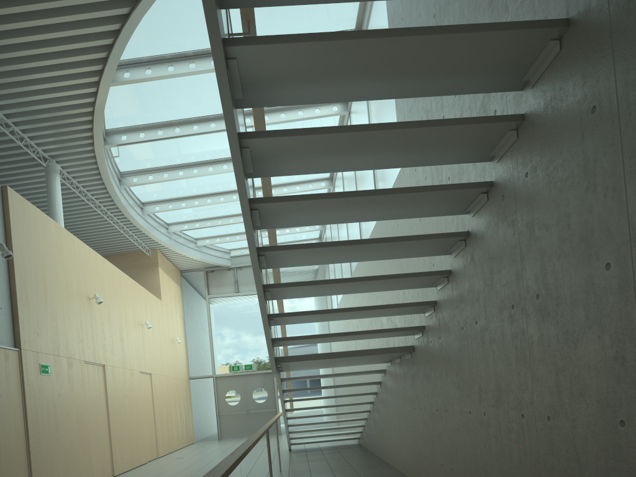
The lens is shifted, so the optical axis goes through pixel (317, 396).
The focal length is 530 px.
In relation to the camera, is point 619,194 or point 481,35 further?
point 481,35

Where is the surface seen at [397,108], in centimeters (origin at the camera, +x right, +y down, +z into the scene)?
(83, -301, 552)

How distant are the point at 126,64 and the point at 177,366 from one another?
9.31 metres

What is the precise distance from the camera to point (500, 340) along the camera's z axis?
3.38 metres

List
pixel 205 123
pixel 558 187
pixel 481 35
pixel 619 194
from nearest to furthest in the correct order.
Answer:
1. pixel 619 194
2. pixel 481 35
3. pixel 558 187
4. pixel 205 123

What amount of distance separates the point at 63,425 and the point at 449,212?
6.30 meters

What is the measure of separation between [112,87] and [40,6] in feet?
7.89

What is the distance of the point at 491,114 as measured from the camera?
3.21 m

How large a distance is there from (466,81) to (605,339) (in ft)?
4.87

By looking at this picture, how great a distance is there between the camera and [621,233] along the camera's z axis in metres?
2.09

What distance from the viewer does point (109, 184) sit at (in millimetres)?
9654

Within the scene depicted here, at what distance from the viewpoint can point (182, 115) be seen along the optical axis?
28.5 ft

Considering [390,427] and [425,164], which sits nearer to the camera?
[425,164]

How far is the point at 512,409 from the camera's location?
329 centimetres

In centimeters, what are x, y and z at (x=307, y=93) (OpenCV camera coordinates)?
(-5, -152, 265)

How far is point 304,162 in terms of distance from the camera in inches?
121

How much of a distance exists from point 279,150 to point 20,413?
526 cm

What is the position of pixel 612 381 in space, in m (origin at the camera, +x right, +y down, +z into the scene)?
(1.25, -0.07, 2.23)

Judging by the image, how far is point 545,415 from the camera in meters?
2.86

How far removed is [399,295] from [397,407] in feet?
5.03

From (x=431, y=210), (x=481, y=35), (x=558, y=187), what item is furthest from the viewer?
(x=431, y=210)

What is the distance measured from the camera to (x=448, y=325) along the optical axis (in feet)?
14.5
